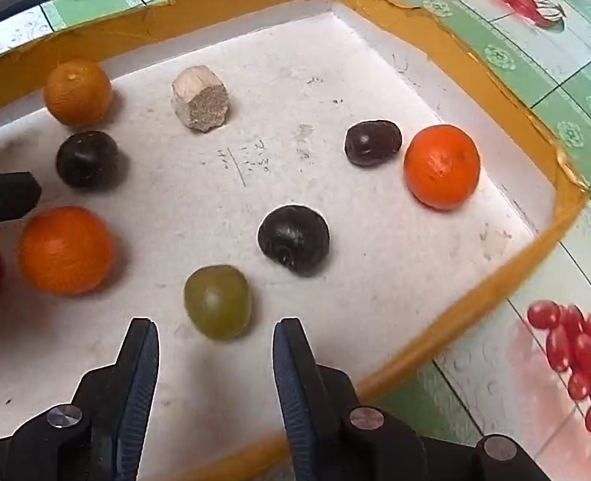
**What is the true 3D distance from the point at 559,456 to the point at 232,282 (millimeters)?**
roughly 158 millimeters

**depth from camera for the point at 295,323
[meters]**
roughly 0.118 meters

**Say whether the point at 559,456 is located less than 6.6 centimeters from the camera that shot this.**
no

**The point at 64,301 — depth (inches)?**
roughly 6.1 inches

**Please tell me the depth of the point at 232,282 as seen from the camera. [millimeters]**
roughly 149 millimeters

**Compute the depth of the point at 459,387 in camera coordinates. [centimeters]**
roughly 16.4 centimeters

